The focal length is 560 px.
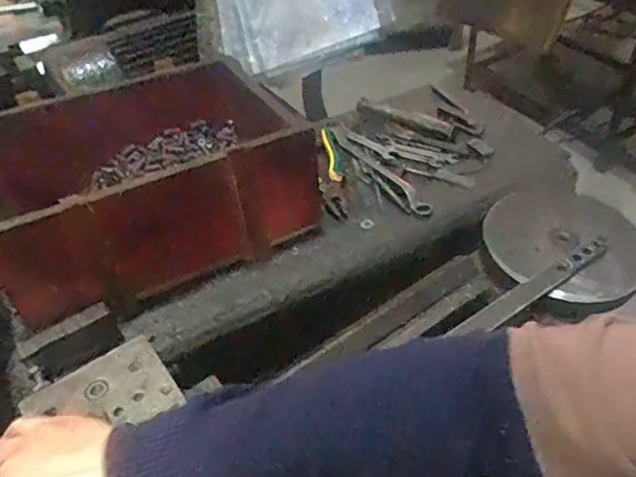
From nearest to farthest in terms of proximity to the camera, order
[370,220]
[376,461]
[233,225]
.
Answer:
1. [376,461]
2. [233,225]
3. [370,220]

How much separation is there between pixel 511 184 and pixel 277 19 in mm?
442

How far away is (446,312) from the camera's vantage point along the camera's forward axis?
25.34 inches

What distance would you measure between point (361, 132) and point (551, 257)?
409 millimetres

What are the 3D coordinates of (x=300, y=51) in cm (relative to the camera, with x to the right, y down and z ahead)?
(-2.8, -30.6, 92.4)

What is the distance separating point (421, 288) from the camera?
2.130 ft

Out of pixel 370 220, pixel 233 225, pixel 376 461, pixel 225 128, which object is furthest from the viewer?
pixel 225 128

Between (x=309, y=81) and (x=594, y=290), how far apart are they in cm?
59.4

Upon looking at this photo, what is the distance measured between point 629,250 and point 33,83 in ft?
3.421

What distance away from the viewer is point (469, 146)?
0.862 metres

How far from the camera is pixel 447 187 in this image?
32.22 inches

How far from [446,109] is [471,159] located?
131mm

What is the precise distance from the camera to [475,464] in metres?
0.585

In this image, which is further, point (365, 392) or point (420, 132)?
point (420, 132)

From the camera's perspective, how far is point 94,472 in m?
0.318

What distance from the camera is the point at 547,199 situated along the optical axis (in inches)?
27.37

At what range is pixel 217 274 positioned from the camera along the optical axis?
704mm

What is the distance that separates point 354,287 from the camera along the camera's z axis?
73.2 cm

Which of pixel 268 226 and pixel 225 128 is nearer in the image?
pixel 268 226

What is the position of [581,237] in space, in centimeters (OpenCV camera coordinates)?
(32.3, -0.1, 67.2)

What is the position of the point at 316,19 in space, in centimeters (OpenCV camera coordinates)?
(-0.1, -34.2, 88.3)

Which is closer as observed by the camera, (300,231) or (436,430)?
(436,430)

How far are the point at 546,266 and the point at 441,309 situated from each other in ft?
0.438
